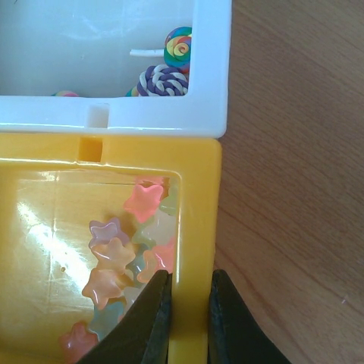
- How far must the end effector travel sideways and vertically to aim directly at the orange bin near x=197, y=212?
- The move is 0.001 m to the right and 0.031 m up.
